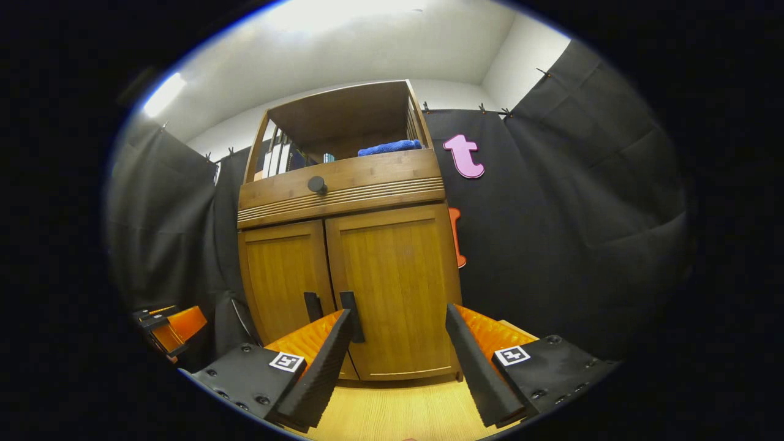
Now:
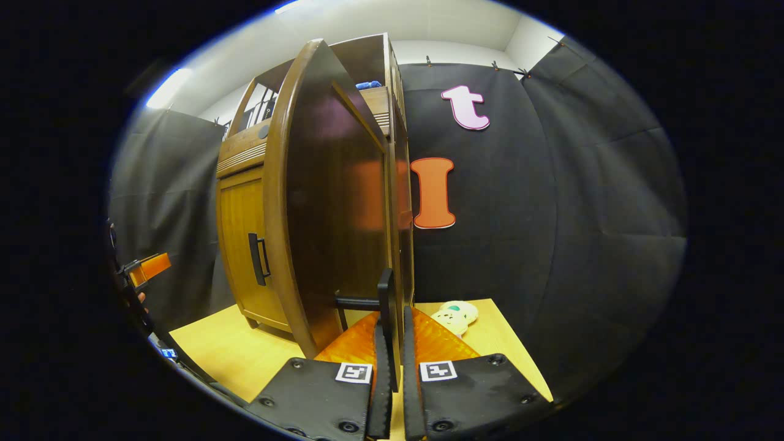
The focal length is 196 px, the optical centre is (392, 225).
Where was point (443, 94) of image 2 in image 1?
[445, 145]
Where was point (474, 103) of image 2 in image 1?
[470, 151]
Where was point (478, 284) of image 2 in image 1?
[491, 310]
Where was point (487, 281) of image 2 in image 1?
[499, 305]
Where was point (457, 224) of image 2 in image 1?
[468, 263]
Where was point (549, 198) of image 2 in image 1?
[539, 228]
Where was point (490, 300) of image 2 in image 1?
[503, 322]
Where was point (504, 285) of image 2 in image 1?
[513, 307]
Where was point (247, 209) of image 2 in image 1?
[290, 266]
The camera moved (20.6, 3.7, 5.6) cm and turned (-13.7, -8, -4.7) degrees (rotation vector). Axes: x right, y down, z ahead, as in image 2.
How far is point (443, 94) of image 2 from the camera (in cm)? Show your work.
In image 1: (445, 145)
Lens distortion: too large to triangulate
Depth ≈ 72.1 cm
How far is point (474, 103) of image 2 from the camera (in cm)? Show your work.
In image 1: (470, 151)
Lens distortion: too large to triangulate
Depth ≈ 71.2 cm
